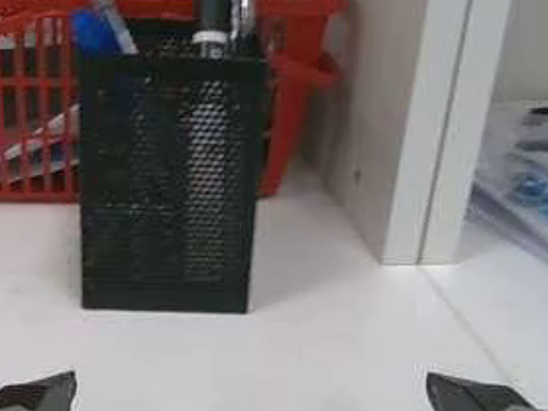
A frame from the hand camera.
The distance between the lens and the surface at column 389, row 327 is 331 mm.
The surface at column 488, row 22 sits 339 mm from the camera.
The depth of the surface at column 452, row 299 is 357 mm.
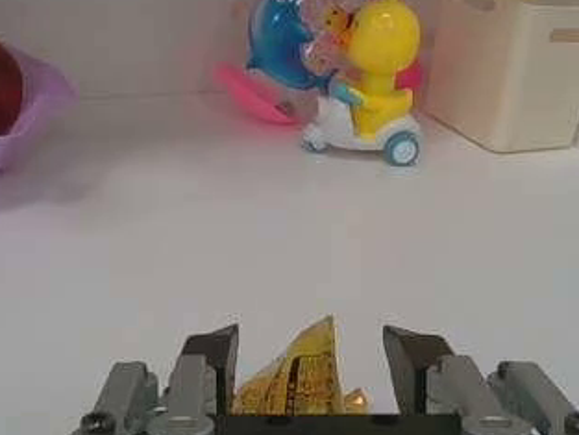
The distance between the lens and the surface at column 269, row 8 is 537 mm.
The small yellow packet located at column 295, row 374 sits 230 mm from the camera.
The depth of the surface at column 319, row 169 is 527 mm.
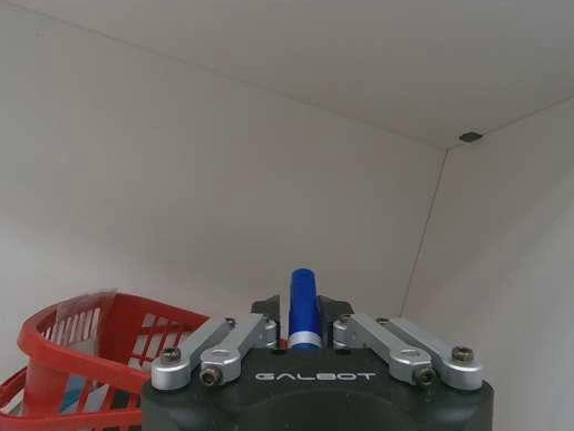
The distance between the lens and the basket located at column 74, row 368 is 201 mm.
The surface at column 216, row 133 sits 392 mm from the camera.
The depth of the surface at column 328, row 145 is 399 mm.
